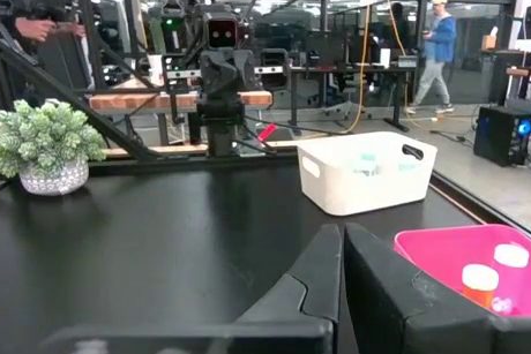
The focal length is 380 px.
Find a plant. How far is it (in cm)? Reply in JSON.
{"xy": [43, 137], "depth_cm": 54.0}
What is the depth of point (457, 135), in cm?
448.8
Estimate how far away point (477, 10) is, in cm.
466.3
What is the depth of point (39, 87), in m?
0.646
